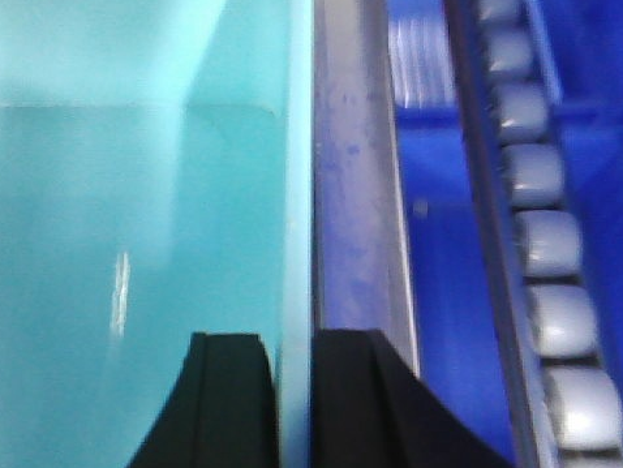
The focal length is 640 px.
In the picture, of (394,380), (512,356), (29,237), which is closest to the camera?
(394,380)

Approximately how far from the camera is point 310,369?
0.101 meters

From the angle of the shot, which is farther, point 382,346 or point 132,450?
point 132,450

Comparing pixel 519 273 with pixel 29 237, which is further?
pixel 519 273

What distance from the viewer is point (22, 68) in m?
0.236

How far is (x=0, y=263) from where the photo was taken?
0.222m

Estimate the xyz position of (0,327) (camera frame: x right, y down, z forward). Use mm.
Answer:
(-107, 32, 221)

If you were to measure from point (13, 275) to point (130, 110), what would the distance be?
74mm

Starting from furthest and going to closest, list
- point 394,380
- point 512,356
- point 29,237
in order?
point 512,356, point 29,237, point 394,380

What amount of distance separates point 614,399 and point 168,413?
9.37 inches

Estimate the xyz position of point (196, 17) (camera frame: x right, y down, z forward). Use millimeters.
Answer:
(-41, -78, 227)

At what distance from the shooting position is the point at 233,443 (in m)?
0.084

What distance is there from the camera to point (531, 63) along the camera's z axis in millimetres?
357

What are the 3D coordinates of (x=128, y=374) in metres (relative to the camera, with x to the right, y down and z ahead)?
(-0.064, 0.049, 0.226)

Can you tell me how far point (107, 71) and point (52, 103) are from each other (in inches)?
0.96

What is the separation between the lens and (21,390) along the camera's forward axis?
0.226 meters

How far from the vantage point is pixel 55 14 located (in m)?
0.224

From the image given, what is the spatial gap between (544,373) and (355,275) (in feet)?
0.316

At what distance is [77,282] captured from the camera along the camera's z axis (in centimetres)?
22.1

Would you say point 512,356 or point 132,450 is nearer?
point 132,450

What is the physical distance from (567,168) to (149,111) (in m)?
0.211

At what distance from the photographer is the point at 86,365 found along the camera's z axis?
0.741 ft

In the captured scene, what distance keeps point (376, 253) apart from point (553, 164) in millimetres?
119
